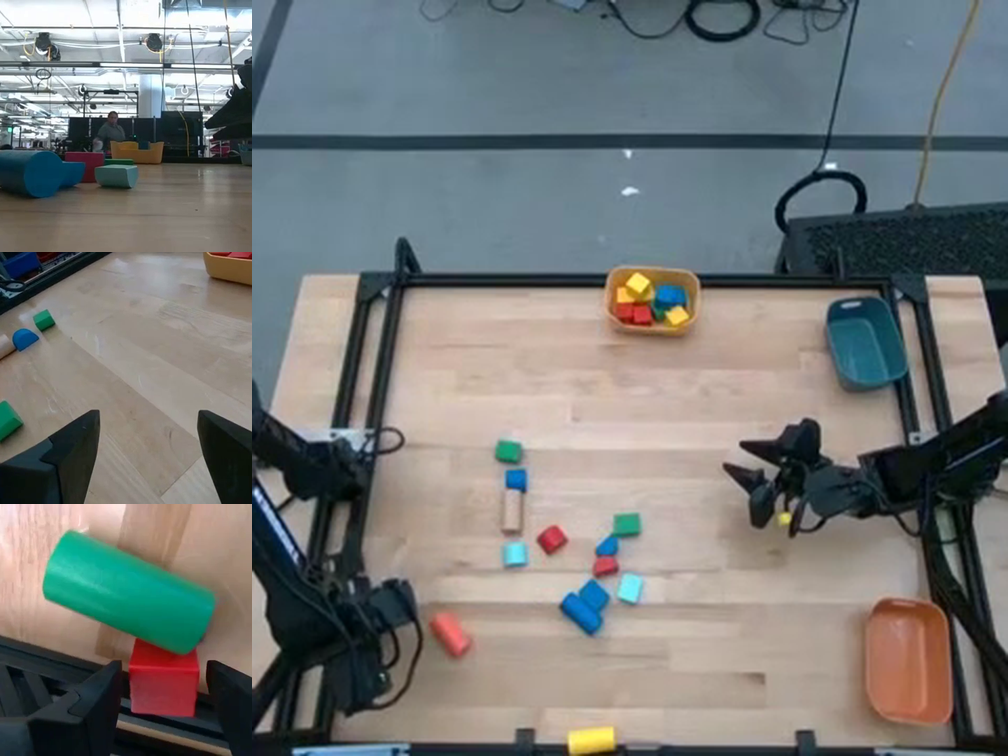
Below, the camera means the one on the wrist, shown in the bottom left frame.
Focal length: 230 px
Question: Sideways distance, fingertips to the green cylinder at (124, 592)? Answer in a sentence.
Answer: The off-center distance of the green cylinder at (124, 592) from the gripper centerline is 16mm left.

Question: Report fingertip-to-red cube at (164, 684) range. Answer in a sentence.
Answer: The red cube at (164, 684) sits 14mm from the gripper's fingertips.

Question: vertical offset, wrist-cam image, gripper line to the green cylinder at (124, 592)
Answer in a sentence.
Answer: The vertical component of the green cylinder at (124, 592)'s offset from the gripper axis, in the wrist image, is 42mm up.

